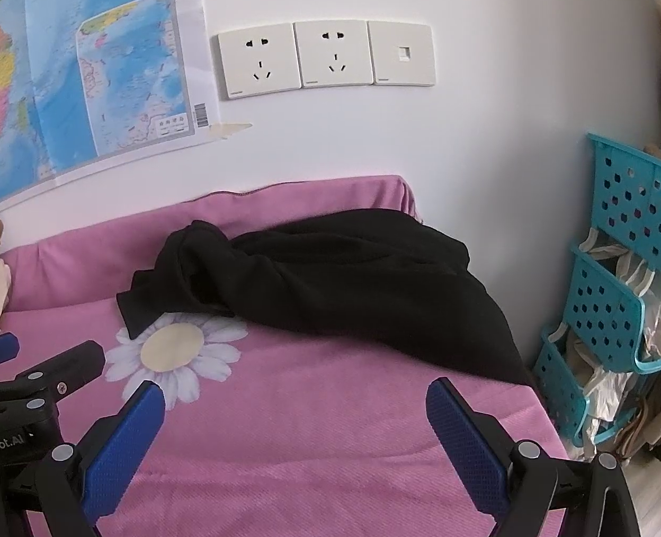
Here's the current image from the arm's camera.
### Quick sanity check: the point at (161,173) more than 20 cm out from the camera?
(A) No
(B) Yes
B

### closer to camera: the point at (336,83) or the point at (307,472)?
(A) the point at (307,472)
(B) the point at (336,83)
A

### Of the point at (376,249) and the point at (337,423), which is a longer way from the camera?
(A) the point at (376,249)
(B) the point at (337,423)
A

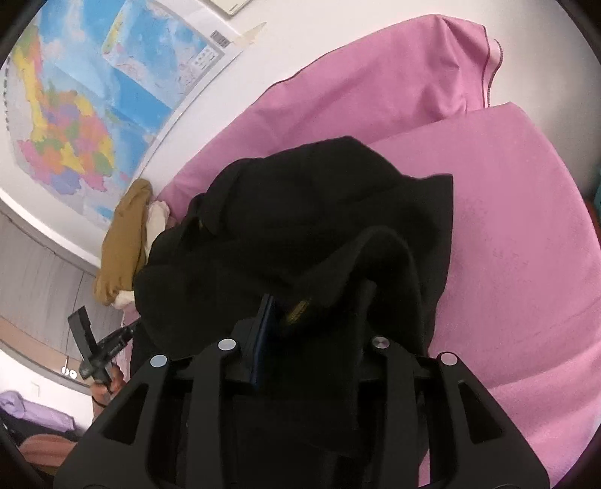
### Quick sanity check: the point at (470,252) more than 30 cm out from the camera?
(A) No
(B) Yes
A

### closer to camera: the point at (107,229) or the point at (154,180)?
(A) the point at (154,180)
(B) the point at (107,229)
A

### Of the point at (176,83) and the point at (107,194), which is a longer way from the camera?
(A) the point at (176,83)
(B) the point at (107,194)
B

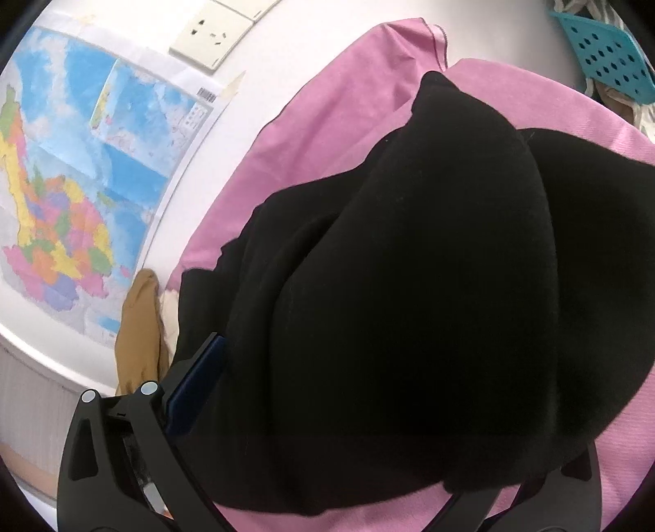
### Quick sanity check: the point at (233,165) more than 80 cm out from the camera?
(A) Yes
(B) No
B

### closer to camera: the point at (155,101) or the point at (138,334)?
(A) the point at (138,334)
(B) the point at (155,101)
B

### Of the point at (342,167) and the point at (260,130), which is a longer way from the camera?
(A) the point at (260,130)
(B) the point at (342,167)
A

